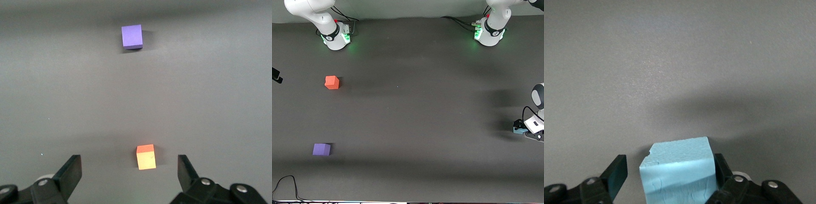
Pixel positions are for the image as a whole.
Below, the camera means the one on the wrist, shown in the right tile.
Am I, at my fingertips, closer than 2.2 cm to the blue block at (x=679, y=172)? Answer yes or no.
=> No
